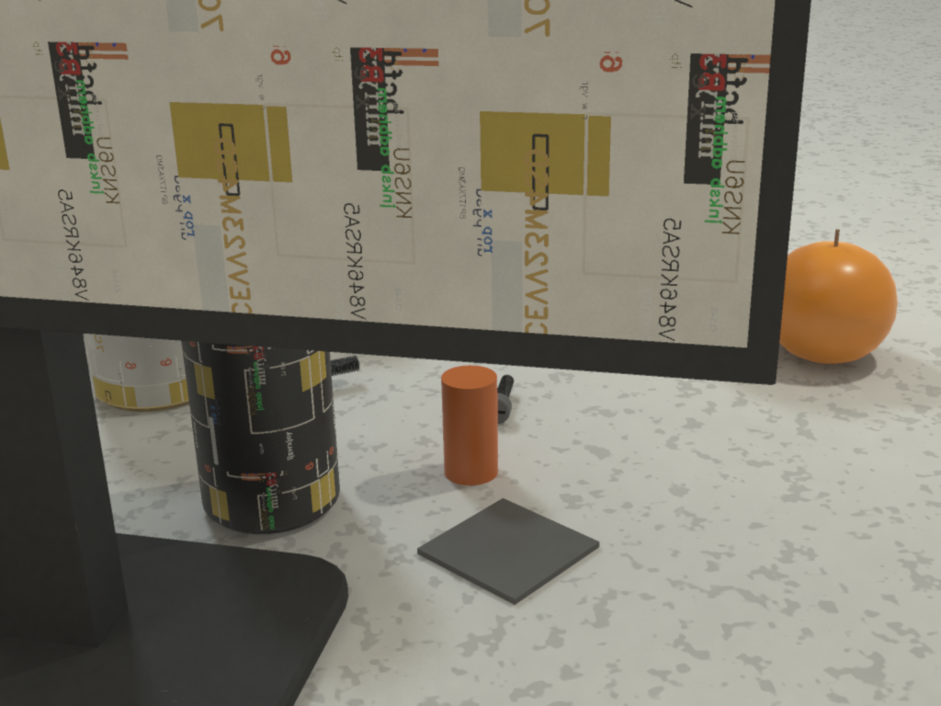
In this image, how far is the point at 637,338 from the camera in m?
0.348

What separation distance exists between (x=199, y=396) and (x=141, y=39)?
215 mm

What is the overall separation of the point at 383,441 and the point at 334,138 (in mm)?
308

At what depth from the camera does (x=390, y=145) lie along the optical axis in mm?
341

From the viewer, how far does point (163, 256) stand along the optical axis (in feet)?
1.222

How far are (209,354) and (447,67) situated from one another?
0.749ft

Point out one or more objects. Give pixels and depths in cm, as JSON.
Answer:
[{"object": "tile", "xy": [508, 550], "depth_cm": 53.0}]

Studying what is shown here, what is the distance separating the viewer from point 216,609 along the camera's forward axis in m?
0.482

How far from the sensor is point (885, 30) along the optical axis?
1824mm

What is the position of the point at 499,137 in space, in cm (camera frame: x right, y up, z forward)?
(0.8, 6.0, 33.3)

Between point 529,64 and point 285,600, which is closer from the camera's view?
point 529,64

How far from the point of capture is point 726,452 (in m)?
0.614

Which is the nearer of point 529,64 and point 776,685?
point 529,64

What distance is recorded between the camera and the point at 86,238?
14.81 inches

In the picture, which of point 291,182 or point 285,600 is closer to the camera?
point 291,182

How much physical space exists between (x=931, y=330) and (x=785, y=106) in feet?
1.613

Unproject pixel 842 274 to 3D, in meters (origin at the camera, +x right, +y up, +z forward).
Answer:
(0.211, 0.045, 0.673)

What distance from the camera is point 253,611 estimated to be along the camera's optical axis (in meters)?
0.480
